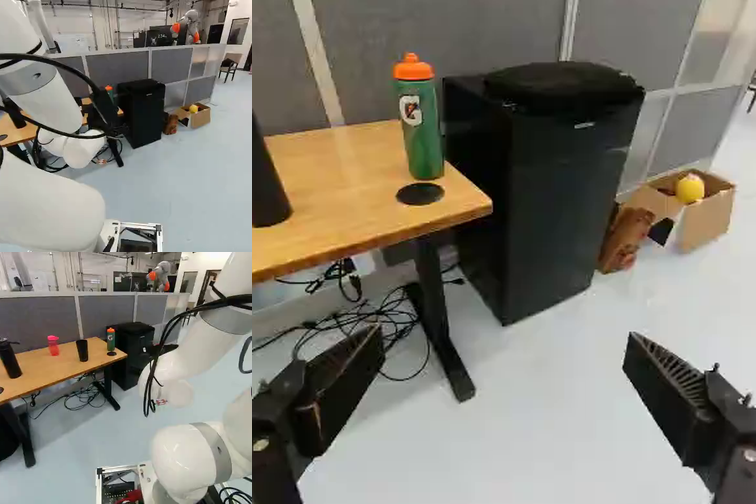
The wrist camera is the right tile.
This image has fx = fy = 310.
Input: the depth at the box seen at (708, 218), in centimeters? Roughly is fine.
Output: Approximately 158 cm
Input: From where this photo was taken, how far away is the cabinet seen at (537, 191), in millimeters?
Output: Approximately 865 mm
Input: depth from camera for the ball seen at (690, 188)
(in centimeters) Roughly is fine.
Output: Approximately 149 cm
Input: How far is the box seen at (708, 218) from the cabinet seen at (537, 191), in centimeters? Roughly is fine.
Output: Approximately 119 cm
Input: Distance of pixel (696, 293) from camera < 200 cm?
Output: Yes
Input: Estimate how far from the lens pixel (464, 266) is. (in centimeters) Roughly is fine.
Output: Approximately 135 cm
